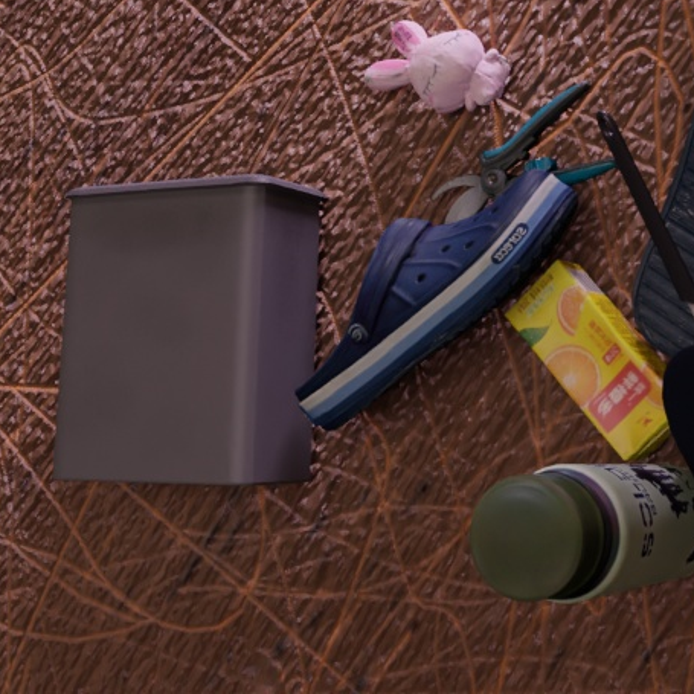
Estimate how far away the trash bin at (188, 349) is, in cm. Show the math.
Edges: (188, 179), (188, 484)
Real size parallel to the image plane ≈ 23.2 cm
Size in the image = 484 − 179 = 305 px
Focal length ≈ 1400 px
Distance from the camera = focal length × real size ÷ size in the image = 1400 × 23.2 ÷ 305 = 106.5 cm
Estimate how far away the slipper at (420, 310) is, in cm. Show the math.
Edges: (297, 395), (572, 185)
Real size parallel to the image plane ≈ 24.1 cm
Size in the image = √((572 − 297)² + (395 − 185)²) = 346 px
Distance from the camera = focal length × real size ÷ size in the image = 1400 × 24.1 ÷ 346 = 97.5 cm
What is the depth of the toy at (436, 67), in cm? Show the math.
Edges: (391, 38), (509, 79)
Real size parallel to the image plane ≈ 9.4 cm
Size in the image = √((509 − 391)² + (79 − 38)²) = 125 px
Distance from the camera = focal length × real size ÷ size in the image = 1400 × 9.4 ÷ 125 = 105.3 cm
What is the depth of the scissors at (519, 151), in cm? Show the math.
Edges: (451, 204), (590, 89)
Real size parallel to the image plane ≈ 13.1 cm
Size in the image = √((590 − 451)² + (204 − 89)²) = 180 px
Distance from the camera = focal length × real size ÷ size in the image = 1400 × 13.1 ÷ 180 = 101.9 cm
